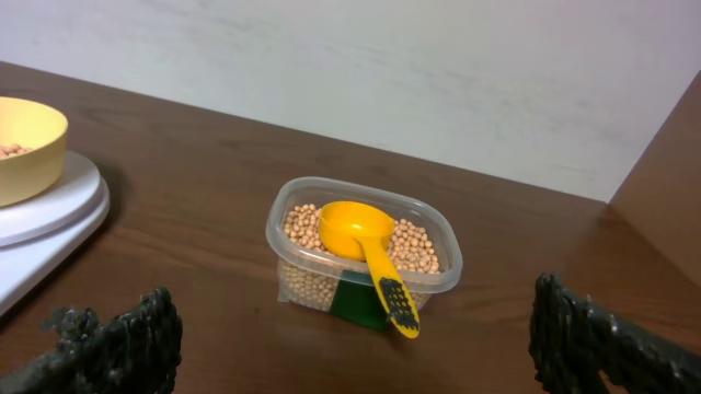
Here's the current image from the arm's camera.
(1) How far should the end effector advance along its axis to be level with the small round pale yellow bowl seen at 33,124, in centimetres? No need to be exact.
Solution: approximately 23 cm
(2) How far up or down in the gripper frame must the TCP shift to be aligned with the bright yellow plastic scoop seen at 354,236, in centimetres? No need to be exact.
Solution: 7 cm down
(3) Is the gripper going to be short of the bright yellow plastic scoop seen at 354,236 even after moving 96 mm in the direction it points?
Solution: yes
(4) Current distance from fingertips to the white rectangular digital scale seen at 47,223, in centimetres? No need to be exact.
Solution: approximately 28 cm
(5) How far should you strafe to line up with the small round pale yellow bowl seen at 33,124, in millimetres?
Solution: 272 mm left
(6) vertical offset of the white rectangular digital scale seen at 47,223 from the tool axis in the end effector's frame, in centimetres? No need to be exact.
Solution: 6 cm down
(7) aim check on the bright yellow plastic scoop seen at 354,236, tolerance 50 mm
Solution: no
